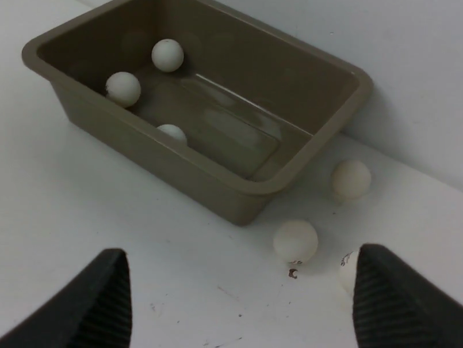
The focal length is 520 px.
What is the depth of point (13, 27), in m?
0.704
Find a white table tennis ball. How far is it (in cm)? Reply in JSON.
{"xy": [166, 50], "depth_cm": 63.8}
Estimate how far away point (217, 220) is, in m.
0.505
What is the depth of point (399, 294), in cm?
9.1
